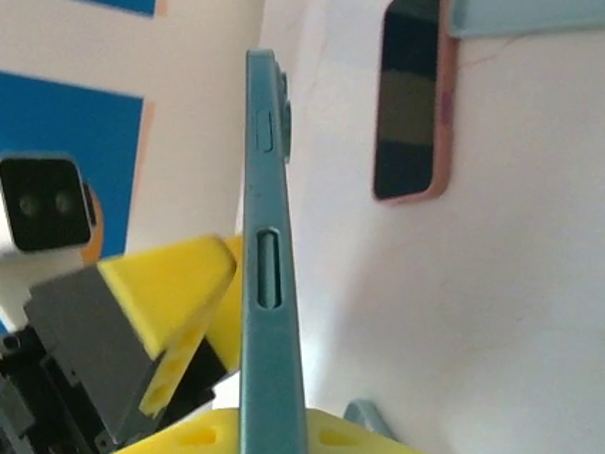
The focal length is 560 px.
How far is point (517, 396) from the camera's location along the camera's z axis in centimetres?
27.3

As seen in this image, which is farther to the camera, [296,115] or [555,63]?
[296,115]

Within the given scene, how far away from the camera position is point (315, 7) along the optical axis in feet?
1.877

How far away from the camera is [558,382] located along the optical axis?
0.254m

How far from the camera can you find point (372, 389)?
38.8cm

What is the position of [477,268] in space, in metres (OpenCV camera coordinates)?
(0.095, 0.023, 0.311)

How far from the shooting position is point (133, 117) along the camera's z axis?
742mm

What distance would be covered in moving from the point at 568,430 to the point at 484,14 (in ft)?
0.738

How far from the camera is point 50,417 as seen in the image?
18.5 cm

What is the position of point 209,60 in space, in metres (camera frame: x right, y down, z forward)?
(-0.131, -0.235, 0.786)

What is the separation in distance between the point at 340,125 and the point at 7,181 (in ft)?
1.029

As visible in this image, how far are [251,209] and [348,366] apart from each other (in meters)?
0.345

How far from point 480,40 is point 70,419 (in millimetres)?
292

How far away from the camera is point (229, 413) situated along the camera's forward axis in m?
0.086

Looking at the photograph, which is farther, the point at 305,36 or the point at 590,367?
the point at 305,36

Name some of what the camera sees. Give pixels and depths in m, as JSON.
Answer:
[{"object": "teal-edged phone", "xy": [269, 254], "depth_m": 0.091}]

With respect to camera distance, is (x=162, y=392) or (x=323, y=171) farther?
(x=323, y=171)

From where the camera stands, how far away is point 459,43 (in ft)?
1.146
